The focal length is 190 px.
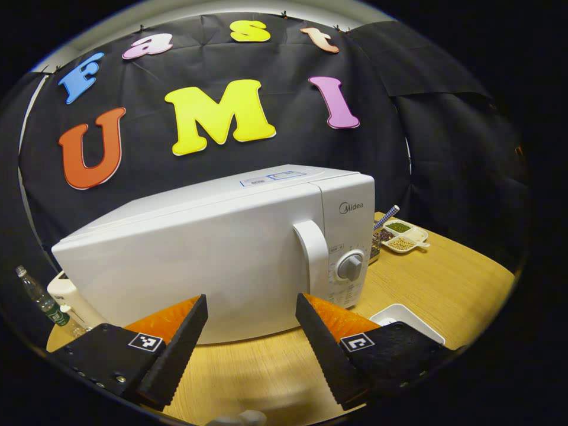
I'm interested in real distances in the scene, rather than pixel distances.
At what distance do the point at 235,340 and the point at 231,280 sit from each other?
0.164 metres

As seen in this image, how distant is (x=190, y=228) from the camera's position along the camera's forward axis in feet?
0.448

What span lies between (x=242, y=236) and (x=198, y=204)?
0.052 meters

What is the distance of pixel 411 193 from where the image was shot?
808 millimetres

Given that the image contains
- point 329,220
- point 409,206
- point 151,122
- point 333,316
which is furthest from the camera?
point 409,206

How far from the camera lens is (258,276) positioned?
0.172m

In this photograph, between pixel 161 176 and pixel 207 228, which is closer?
pixel 207 228

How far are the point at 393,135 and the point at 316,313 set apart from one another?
3.049 feet

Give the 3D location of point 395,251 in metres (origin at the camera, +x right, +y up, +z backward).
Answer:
(0.276, -0.103, -0.396)

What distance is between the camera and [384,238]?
1.445 feet

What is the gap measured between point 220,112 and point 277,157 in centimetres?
25.7

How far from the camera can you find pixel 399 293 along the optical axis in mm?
274

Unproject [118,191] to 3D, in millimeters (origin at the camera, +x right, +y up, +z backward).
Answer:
(-505, 81, -415)

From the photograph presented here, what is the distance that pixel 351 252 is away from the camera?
0.202 m

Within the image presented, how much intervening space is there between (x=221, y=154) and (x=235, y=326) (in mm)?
524

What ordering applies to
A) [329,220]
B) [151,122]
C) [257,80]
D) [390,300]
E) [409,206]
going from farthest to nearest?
1. [409,206]
2. [257,80]
3. [151,122]
4. [390,300]
5. [329,220]

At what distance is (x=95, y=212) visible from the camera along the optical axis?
1.247ft

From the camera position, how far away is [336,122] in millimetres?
641

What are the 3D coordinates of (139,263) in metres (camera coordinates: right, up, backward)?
(-0.128, -0.052, -0.128)

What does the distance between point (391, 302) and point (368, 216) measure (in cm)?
20.8

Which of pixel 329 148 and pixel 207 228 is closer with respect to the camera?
pixel 207 228

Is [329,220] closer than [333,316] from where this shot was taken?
No

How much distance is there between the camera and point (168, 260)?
137 millimetres
